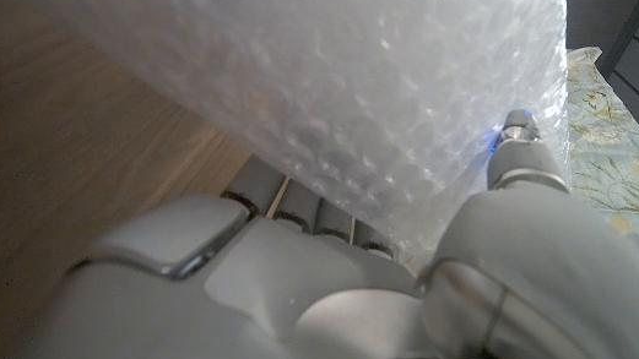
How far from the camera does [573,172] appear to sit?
1.935ft

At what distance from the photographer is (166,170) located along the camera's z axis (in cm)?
26.0

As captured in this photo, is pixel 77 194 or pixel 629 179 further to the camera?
pixel 629 179

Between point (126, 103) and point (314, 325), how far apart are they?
9.05 inches

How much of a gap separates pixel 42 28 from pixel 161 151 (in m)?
0.102

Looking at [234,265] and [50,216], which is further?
[50,216]

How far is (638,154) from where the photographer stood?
0.592 meters

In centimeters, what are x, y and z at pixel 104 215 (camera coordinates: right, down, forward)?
(-15.0, 2.3, 21.4)

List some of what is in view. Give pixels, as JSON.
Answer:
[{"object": "roll", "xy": [359, 56]}]

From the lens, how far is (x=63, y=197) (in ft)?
0.618

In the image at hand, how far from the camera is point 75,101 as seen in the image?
18.9cm

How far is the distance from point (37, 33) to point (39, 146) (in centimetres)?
5.6

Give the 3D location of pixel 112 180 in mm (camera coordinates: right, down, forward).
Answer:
(-147, 1, 216)

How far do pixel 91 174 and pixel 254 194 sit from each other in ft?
0.547

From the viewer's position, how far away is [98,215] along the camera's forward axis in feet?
0.690

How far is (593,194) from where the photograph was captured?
548 millimetres

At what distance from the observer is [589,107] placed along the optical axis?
708mm

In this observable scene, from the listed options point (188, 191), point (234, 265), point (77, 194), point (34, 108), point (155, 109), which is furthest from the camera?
point (188, 191)
